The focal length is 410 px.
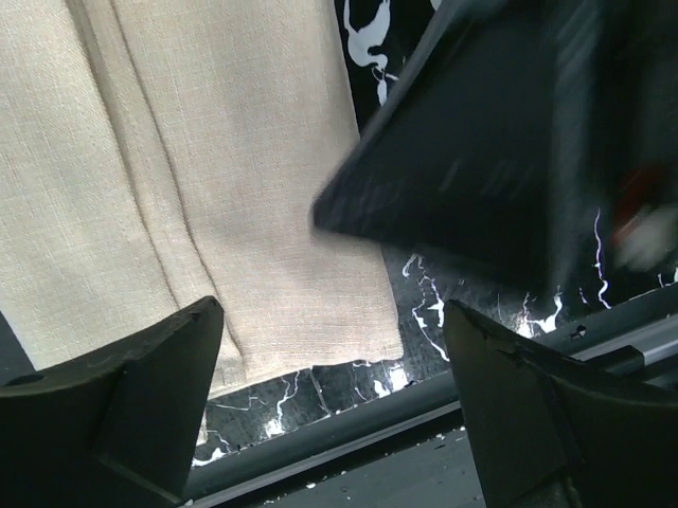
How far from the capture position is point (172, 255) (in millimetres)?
189

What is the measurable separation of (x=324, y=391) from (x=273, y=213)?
106 mm

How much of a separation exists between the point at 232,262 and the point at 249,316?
29mm

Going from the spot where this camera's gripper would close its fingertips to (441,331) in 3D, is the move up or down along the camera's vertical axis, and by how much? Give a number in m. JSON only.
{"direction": "down", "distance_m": 0.022}

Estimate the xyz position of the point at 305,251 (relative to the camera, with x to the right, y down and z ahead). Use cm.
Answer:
(-1.7, -0.3, 19.8)

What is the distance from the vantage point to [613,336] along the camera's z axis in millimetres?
256

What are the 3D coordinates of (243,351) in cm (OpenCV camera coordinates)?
(-5.0, 4.9, 21.4)

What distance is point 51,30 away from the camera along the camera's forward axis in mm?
154

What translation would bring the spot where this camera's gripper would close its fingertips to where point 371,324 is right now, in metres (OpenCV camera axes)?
(0.017, 0.014, 0.059)

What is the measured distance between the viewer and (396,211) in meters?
0.117

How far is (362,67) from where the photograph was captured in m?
0.177

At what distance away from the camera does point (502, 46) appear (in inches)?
3.35

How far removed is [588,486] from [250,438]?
202 millimetres

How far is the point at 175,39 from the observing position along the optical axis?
0.530ft

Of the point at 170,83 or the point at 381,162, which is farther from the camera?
the point at 170,83

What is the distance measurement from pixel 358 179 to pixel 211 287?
0.109 m

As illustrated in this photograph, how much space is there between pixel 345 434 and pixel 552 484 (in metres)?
0.187

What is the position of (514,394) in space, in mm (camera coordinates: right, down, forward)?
(40, 31, 94)

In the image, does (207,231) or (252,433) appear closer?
(207,231)

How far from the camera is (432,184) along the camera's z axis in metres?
0.108

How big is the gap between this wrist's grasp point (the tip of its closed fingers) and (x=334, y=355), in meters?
0.069

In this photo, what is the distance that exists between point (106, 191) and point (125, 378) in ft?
0.398

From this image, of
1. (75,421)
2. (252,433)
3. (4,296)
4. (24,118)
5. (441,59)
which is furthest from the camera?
(252,433)

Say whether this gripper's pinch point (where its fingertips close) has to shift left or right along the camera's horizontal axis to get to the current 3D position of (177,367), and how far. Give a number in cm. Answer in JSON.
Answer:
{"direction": "left", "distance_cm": 4.1}

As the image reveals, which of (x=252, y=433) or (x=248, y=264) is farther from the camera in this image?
(x=252, y=433)

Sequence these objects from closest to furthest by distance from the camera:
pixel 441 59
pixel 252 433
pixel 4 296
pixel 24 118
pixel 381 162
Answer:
pixel 441 59 < pixel 381 162 < pixel 24 118 < pixel 4 296 < pixel 252 433

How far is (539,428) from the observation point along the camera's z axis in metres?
0.082
